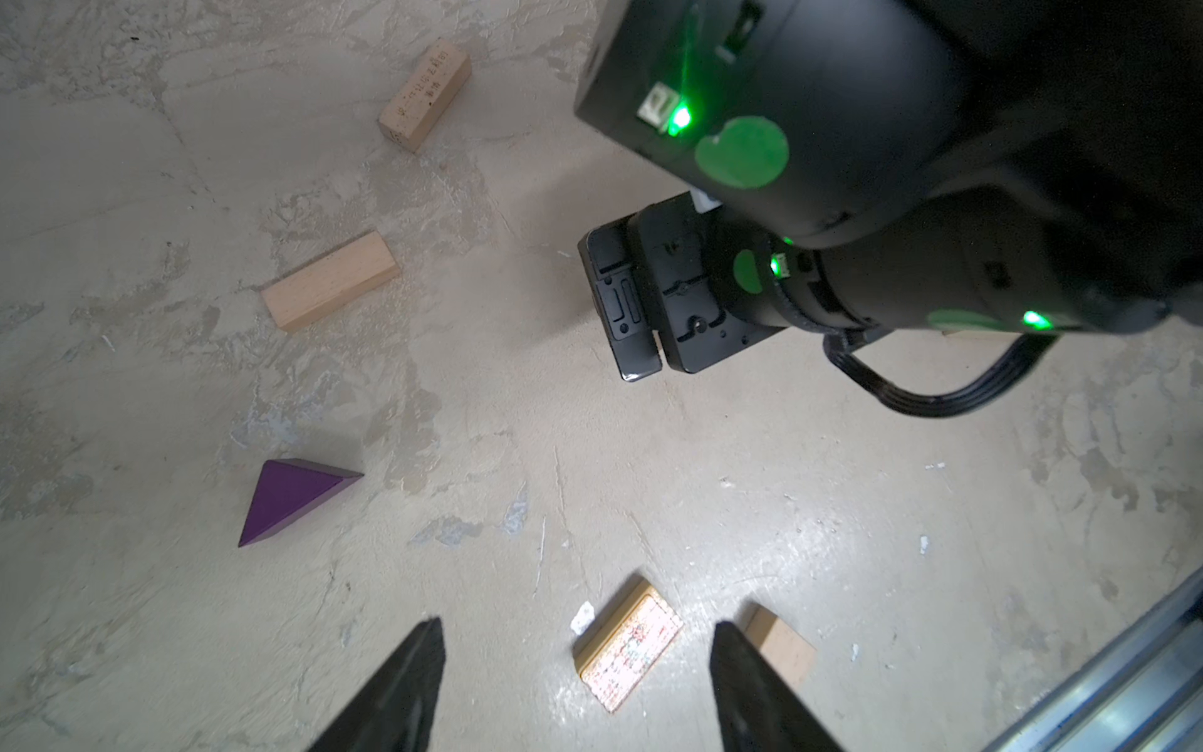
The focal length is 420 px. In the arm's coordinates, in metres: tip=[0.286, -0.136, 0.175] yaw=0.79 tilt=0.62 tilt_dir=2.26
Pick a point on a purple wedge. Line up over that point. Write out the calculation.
Purple wedge: pixel (293, 499)
Spot straight below the gripper: (552, 494)
Error right in the picture ≈ -0.133 m
Error up in the picture ≈ 0.003 m
Picture right, in the arm's axes = (cos(yaw), sin(yaw)) = (cos(0.79), sin(0.79)) = (0.704, 0.710)
Picture up, in the arm's axes = (-sin(yaw), cos(yaw)) = (-0.710, 0.704)
Move = error right × picture right + error up × picture up = -0.133 × (0.704, 0.710) + 0.003 × (-0.710, 0.704) = (-0.096, -0.092) m
Goal = tip + move = (0.286, -0.136) + (-0.096, -0.092) = (0.190, -0.228) m
Distance to move = √((-0.096)² + (-0.092)²) = 0.133 m
Lined up before the move (within 0.02 m)? 0.133 ≥ 0.02, so no
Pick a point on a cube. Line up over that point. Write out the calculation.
Cube: pixel (781, 647)
Spot straight below the gripper: (552, 494)
Error right in the picture ≈ 0.129 m
Error up in the picture ≈ -0.078 m
Picture right, in the arm's axes = (cos(yaw), sin(yaw)) = (cos(0.79), sin(0.79)) = (0.704, 0.710)
Picture up, in the arm's axes = (-sin(yaw), cos(yaw)) = (-0.710, 0.704)
Move = error right × picture right + error up × picture up = 0.129 × (0.704, 0.710) + (-0.078) × (-0.710, 0.704) = (0.146, 0.037) m
Goal = tip + move = (0.286, -0.136) + (0.146, 0.037) = (0.432, -0.099) m
Distance to move = √(0.146² + 0.037²) = 0.151 m
Lined up before the move (within 0.02 m)? 0.151 ≥ 0.02, so no
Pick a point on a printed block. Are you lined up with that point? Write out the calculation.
Printed block: pixel (628, 644)
Spot straight below the gripper: (552, 494)
Error right in the picture ≈ 0.043 m
Error up in the picture ≈ -0.074 m
Picture right, in the arm's axes = (cos(yaw), sin(yaw)) = (cos(0.79), sin(0.79)) = (0.704, 0.710)
Picture up, in the arm's axes = (-sin(yaw), cos(yaw)) = (-0.710, 0.704)
Move = error right × picture right + error up × picture up = 0.043 × (0.704, 0.710) + (-0.074) × (-0.710, 0.704) = (0.083, -0.022) m
Goal = tip + move = (0.286, -0.136) + (0.083, -0.022) = (0.369, -0.158) m
Distance to move = √(0.083² + (-0.022)²) = 0.086 m
Lined up (within 0.02 m)? 0.086 ≥ 0.02, so no
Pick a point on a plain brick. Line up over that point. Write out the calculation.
Plain brick: pixel (329, 281)
Spot straight below the gripper: (552, 494)
Error right in the picture ≈ -0.135 m
Error up in the picture ≈ 0.120 m
Picture right, in the arm's axes = (cos(yaw), sin(yaw)) = (cos(0.79), sin(0.79)) = (0.704, 0.710)
Picture up, in the arm's axes = (-sin(yaw), cos(yaw)) = (-0.710, 0.704)
Move = error right × picture right + error up × picture up = -0.135 × (0.704, 0.710) + 0.120 × (-0.710, 0.704) = (-0.180, -0.011) m
Goal = tip + move = (0.286, -0.136) + (-0.180, -0.011) = (0.106, -0.147) m
Distance to move = √((-0.180)² + (-0.011)²) = 0.180 m
Lined up before the move (within 0.02 m)? 0.180 ≥ 0.02, so no
